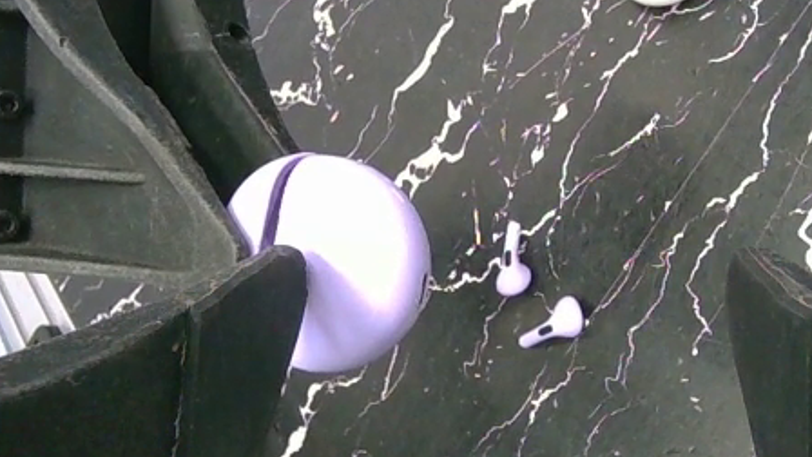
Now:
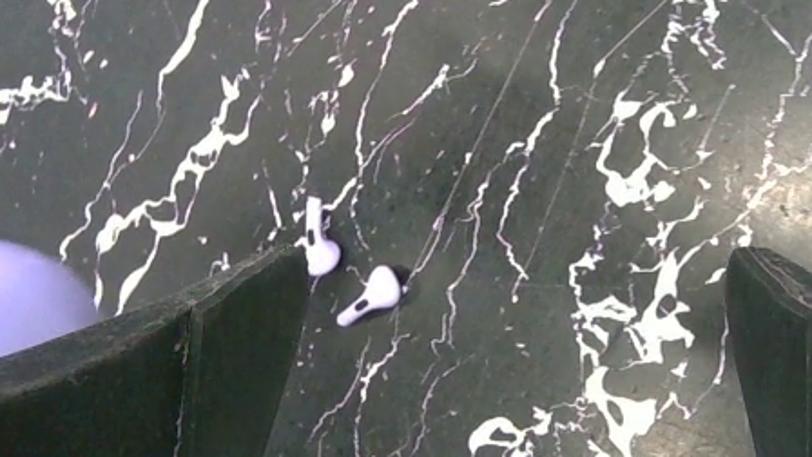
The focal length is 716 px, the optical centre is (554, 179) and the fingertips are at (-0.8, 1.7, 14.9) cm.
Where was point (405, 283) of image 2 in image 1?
[588, 317]
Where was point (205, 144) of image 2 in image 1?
[424, 158]
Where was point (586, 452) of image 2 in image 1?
out of view
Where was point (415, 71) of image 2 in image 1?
[627, 116]
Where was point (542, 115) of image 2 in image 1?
[748, 174]
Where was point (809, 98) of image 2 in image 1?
out of view
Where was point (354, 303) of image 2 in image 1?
[538, 328]
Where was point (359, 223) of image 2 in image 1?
[553, 253]
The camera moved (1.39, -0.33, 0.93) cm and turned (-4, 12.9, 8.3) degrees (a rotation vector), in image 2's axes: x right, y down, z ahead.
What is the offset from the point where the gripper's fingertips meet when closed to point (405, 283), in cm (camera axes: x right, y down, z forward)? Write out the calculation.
Match in image 1: (588, 317)
Lens distortion: small
Corrected for the turn = (588, 317) rotated by (4, -12.9, -8.3) degrees = (443, 272)
Disparity in x = 443 − 405 = 38 px
Pixels from centre = 443 − 554 = -111 px
Depth = (focal length × move right − pixels from centre × move ahead) / disparity = (716 × 1.39 − (-111) × 0.93) / 38 = (995.24 − (-103.23)) / 38 = 1098.47 / 38 = 28.9 cm
Right of the camera = (x − centre x) × depth / focal length = (405 − 554) × 28.9 / 716 = -6.0 cm
Down from the camera = (y − centre y) × depth / focal length = (283 − 179) × 28.9 / 716 = 4.2 cm
From the fingertips = (right, down, depth) − fingertips = (-6.0, 4.2, 28.9) − (-0.8, 1.7, 14.9) = (-5.2, 2.5, 14.0) cm
Between the fingers? no
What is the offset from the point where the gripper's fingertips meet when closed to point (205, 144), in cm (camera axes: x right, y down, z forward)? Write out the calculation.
Match in image 1: (424, 158)
Lens distortion: small, but there's too little parallax to triangulate reliably
Depth ≈ 32.9 cm
Right of the camera ≈ -16.2 cm
Down from the camera ≈ -1.6 cm
From the fingertips = (right, down, depth) − fingertips = (-16.2, -1.6, 32.9) − (-0.8, 1.7, 14.9) = (-15.4, -3.3, 18.0) cm
Between the fingers? no
